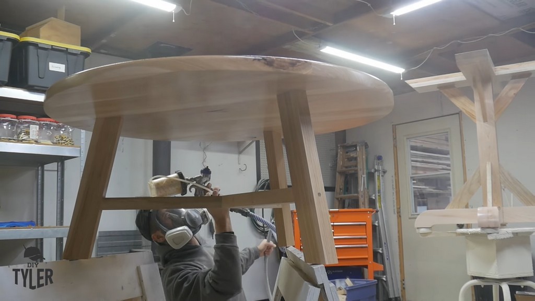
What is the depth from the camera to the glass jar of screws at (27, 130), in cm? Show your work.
Edges: (27, 115), (27, 142)
Real size parallel to the image plane: about 15.9 cm
Size in pixels = 142 - 115 = 27 px
Focal length: about 440 px
Depth = focal length * real size / size in pixels = 440 * 15.9 / 27 = 259.1 cm
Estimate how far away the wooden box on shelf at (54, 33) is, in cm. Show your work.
Edges: (20, 34), (81, 43)
Real size parallel to the image plane: about 39.3 cm
Size in pixels = sqrt((81 - 20)^2 + (43 - 34)^2) = 62 px
Depth = focal length * real size / size in pixels = 440 * 39.3 / 62 = 278.9 cm
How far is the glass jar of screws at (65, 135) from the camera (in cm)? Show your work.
Edges: (61, 123), (61, 145)
Real size parallel to the image plane: about 13.8 cm
Size in pixels = 145 - 123 = 22 px
Depth = focal length * real size / size in pixels = 440 * 13.8 / 22 = 276.0 cm
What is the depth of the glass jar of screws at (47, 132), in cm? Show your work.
Edges: (47, 117), (47, 144)
Real size parallel to the image plane: about 16.6 cm
Size in pixels = 144 - 117 = 27 px
Depth = focal length * real size / size in pixels = 440 * 16.6 / 27 = 270.5 cm
